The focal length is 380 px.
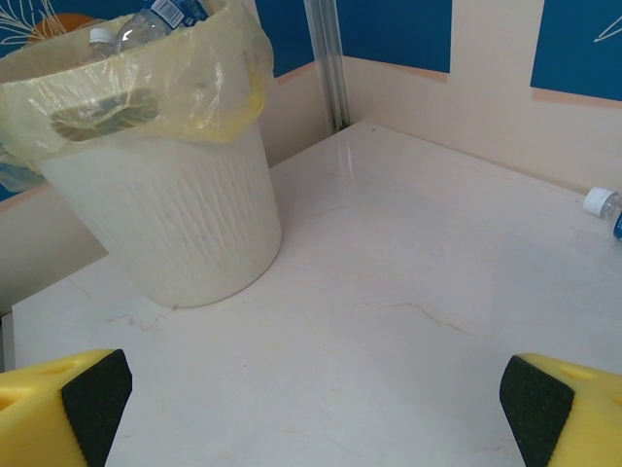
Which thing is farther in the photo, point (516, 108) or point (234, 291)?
point (516, 108)

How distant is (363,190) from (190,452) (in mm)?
424

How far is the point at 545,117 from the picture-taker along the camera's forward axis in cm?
49.2

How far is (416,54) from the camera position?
0.606m

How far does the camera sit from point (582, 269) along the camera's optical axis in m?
0.412

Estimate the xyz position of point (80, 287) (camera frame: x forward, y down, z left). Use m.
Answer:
(0.565, 0.080, 0.342)

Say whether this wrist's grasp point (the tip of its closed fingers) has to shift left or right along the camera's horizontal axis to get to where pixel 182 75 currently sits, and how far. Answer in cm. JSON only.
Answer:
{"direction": "left", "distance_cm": 10.3}

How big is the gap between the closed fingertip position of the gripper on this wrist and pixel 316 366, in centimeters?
31.4

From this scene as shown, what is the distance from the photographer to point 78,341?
48.1 cm

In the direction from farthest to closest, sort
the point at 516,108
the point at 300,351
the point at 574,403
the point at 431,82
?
the point at 431,82
the point at 516,108
the point at 300,351
the point at 574,403

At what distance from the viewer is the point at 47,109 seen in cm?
30.0

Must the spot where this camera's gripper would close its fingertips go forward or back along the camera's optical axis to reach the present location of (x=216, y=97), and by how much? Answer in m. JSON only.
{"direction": "forward", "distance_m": 0.228}

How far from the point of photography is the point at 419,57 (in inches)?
23.77

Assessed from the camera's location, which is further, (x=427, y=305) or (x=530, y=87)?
(x=530, y=87)

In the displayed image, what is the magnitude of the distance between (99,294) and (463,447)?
495 mm

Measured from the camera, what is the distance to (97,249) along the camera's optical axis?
0.654m

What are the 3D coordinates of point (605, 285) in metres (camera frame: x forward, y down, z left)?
(0.392, 0.054, -0.308)

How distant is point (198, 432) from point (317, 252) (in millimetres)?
256

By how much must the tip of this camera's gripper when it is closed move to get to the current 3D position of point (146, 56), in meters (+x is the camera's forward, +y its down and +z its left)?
(0.197, -0.169, 0.126)

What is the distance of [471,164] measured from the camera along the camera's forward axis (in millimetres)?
601

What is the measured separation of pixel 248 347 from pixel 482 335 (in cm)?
24.6

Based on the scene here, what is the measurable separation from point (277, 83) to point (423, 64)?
0.895 feet

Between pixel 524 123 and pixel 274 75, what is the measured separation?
0.438 m

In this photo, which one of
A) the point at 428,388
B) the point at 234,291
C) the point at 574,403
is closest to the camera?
the point at 574,403

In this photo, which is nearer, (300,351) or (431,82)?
(300,351)

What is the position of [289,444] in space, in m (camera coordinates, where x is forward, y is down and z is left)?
(0.337, 0.187, 0.018)

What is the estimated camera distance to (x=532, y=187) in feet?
1.743
